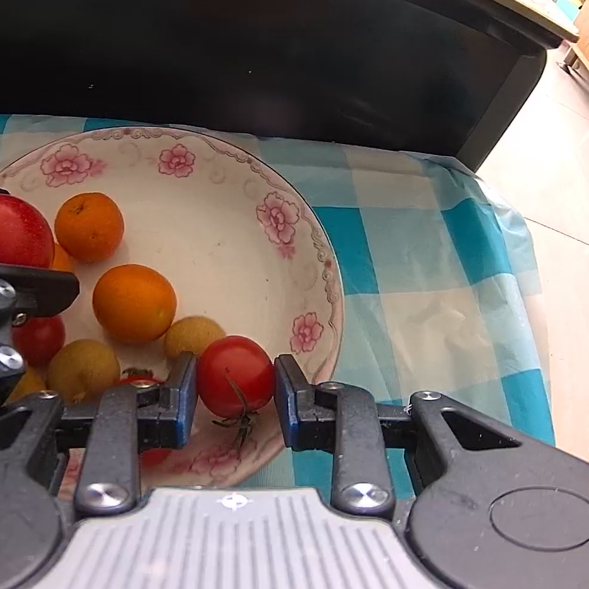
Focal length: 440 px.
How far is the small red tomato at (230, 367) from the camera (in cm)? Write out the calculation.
Physical size: about 2.4 cm
Endpoints: (219, 339), (248, 412)
Size in pixels = sqrt((248 - 219)^2 + (412 - 339)^2) = 79 px
Distance = focal length * physical size / size in pixels = 440 * 2.4 / 79 = 13.4 cm
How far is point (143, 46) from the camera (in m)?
0.22
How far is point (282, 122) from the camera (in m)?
0.26
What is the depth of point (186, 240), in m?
0.21
